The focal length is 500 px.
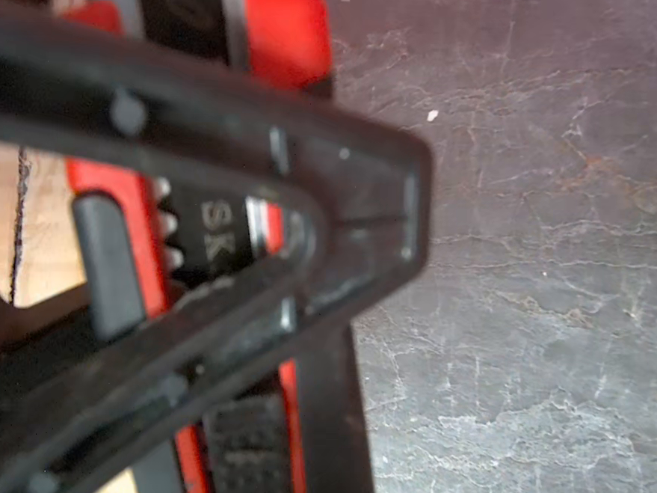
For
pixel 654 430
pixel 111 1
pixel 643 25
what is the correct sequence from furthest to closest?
pixel 643 25 → pixel 654 430 → pixel 111 1

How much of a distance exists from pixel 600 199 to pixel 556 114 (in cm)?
5.3

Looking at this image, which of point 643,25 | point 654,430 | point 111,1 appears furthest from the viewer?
point 643,25

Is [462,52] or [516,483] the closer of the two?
[516,483]

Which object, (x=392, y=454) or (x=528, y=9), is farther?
(x=528, y=9)

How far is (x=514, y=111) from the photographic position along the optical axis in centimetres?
33.0

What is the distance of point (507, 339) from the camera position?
30.4 cm

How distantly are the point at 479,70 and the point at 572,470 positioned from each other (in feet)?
0.733

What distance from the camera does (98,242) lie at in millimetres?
57

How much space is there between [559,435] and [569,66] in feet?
0.657

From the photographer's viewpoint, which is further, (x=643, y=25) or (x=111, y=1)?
(x=643, y=25)

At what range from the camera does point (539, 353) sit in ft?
0.987

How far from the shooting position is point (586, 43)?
332 mm

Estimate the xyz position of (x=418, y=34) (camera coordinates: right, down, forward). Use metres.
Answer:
(0.054, -0.126, 0.347)

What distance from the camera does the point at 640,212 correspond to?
30.9 centimetres

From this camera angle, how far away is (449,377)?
304 mm

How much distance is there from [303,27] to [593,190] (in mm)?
296

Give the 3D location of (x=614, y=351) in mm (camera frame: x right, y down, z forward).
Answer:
(152, 55, 297)

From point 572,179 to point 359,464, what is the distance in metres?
0.283

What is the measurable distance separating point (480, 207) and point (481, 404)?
0.108m

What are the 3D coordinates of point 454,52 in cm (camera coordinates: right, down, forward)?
(7.5, -11.2, 34.2)

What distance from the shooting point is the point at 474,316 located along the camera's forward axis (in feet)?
1.014

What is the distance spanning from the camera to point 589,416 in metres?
0.292
